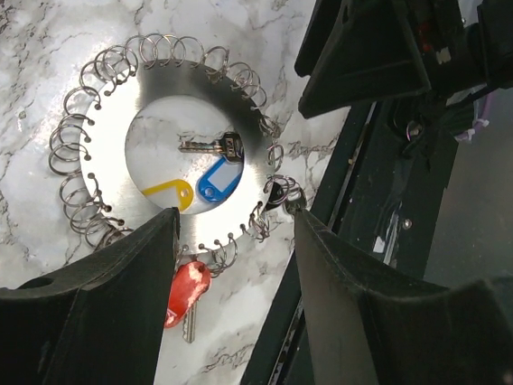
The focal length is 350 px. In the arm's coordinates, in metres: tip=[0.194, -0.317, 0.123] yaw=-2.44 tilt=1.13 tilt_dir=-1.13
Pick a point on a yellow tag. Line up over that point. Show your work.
Yellow tag: at (185, 191)
Spot straight below the gripper: (165, 226)
Offset right in the image ~ 0.013 m
Offset up in the image ~ 0.025 m
Image right, in the arm's axes = (cos(yaw), sin(yaw)) = (cos(-2.44), sin(-2.44)) = (-0.764, -0.645)
Image up, in the arm's axes = (-sin(yaw), cos(yaw)) = (0.645, -0.764)
Move = offset right * image right + offset up * image up = 0.013 * (-0.764, -0.645) + 0.025 * (0.645, -0.764) = (0.006, -0.027) m
Goal = tip + move = (0.194, -0.317) + (0.006, -0.027) = (0.200, -0.344) m
Length of the move = sqrt(0.006**2 + (-0.027)**2) = 0.028 m
Lined up to begin with (within 0.02 m)? 0.028 >= 0.02, so no
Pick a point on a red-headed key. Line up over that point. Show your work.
Red-headed key: at (191, 281)
Spot straight below the gripper: (165, 226)
Offset right in the image ~ 0.017 m
Offset up in the image ~ -0.036 m
Image right, in the arm's axes = (cos(yaw), sin(yaw)) = (cos(-2.44), sin(-2.44)) = (-0.764, -0.645)
Image up, in the arm's axes = (-sin(yaw), cos(yaw)) = (0.645, -0.764)
Move = offset right * image right + offset up * image up = 0.017 * (-0.764, -0.645) + (-0.036) * (0.645, -0.764) = (-0.036, 0.017) m
Goal = tip + move = (0.194, -0.317) + (-0.036, 0.017) = (0.158, -0.300) m
Length of the move = sqrt((-0.036)**2 + 0.017**2) = 0.040 m
Lined up to begin with (within 0.02 m)? 0.040 >= 0.02, so no
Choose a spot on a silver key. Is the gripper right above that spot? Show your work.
Silver key: at (189, 325)
Spot straight below the gripper: (165, 226)
Offset right in the image ~ 0.021 m
Offset up in the image ~ -0.067 m
Image right, in the arm's axes = (cos(yaw), sin(yaw)) = (cos(-2.44), sin(-2.44)) = (-0.764, -0.645)
Image up, in the arm's axes = (-sin(yaw), cos(yaw)) = (0.645, -0.764)
Move = offset right * image right + offset up * image up = 0.021 * (-0.764, -0.645) + (-0.067) * (0.645, -0.764) = (-0.059, 0.038) m
Goal = tip + move = (0.194, -0.317) + (-0.059, 0.038) = (0.135, -0.279) m
Length of the move = sqrt((-0.059)**2 + 0.038**2) = 0.070 m
Lined up (within 0.02 m)? 0.070 >= 0.02, so no
